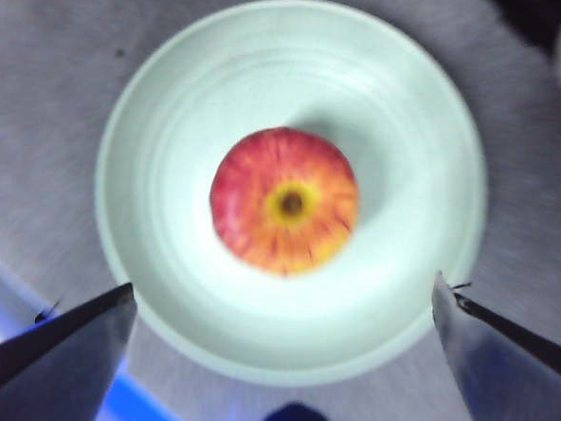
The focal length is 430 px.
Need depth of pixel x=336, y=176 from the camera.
18.0 centimetres.
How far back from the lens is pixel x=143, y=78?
22.0 centimetres.
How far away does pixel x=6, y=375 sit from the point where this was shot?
7.8 centimetres.
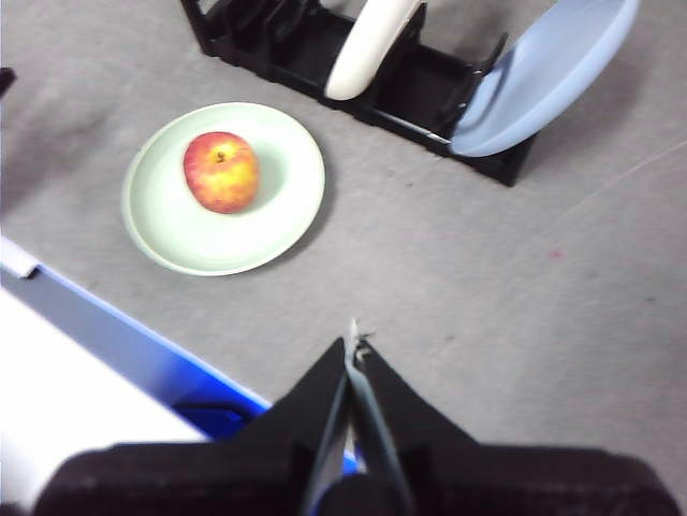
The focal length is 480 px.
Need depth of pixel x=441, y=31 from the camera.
58.5 centimetres.
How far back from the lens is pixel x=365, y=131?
53.3 centimetres.
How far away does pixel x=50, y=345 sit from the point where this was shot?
45.1 centimetres.
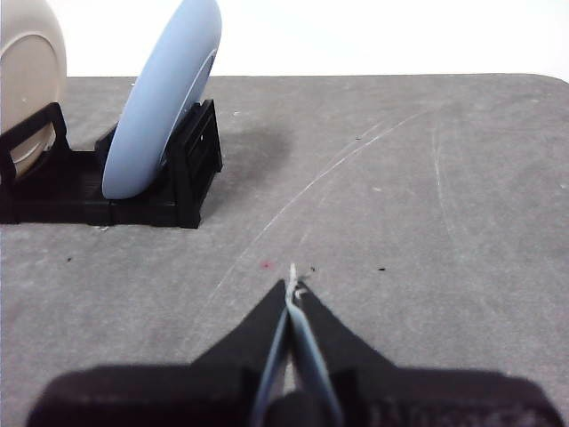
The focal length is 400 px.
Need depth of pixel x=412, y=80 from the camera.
70.4 centimetres.
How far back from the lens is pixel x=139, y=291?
29.3 centimetres.
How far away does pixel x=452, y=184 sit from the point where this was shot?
41.0 centimetres.
